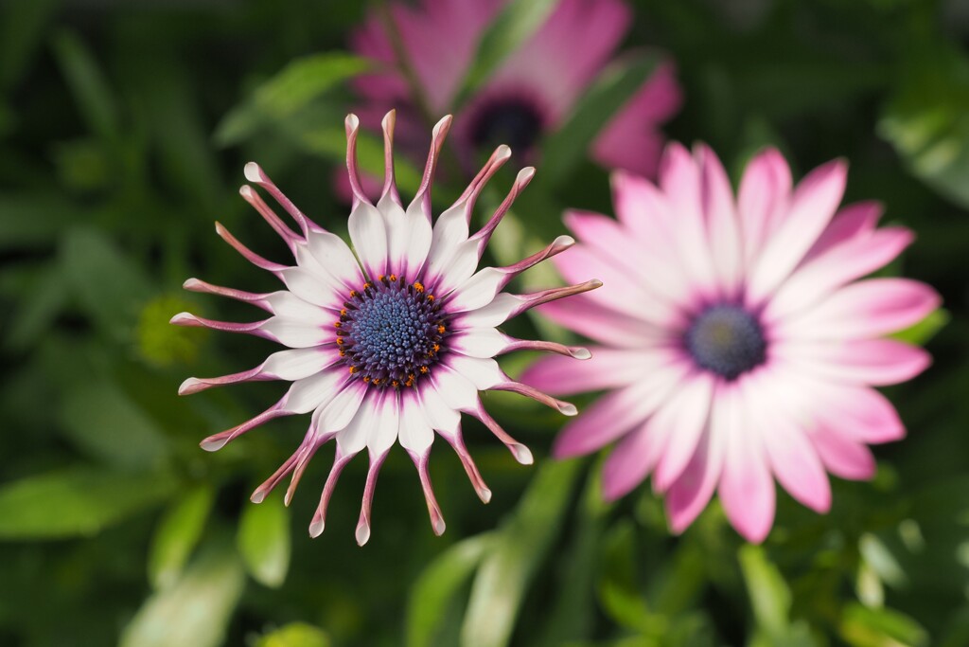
how far away is the pink petal @ (863, 312) from the camera in this shot
Answer in mm.
231
I want to know how far the pale green leaf @ (593, 116) is from the green leaf @ (289, 92). Answer in mm.
54
Next: depth of point (80, 501) minus depth of the blue flower center @ (391, 332). Answer in mm.
92
What's the depth of the pale green leaf @ (593, 116) in this frame, in mm?
275
